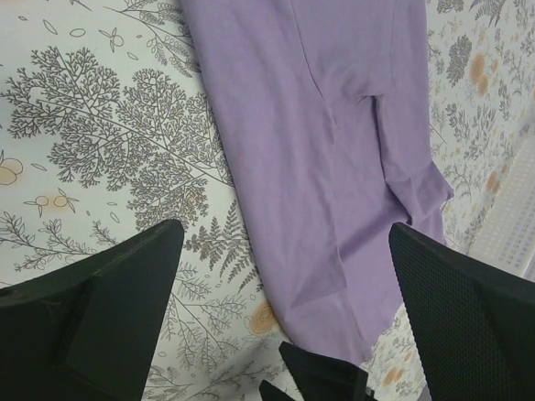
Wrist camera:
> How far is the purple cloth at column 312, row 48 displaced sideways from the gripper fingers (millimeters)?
22 mm right, roughly.
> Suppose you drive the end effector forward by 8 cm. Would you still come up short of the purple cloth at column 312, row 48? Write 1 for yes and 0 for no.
1
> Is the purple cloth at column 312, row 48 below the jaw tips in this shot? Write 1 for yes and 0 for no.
0.
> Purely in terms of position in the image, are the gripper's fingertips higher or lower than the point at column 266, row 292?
In the image, the gripper's fingertips appear higher than the point at column 266, row 292.
